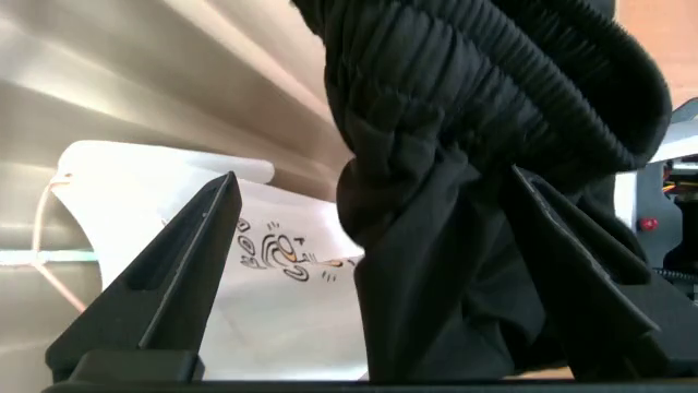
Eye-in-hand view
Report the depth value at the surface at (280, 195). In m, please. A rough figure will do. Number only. 0.73
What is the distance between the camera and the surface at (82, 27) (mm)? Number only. 465
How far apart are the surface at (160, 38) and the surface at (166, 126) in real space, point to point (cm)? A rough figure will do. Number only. 14
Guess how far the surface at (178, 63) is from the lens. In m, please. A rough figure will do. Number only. 0.60
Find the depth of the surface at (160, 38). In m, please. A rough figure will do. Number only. 0.55
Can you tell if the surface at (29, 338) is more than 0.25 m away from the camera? yes
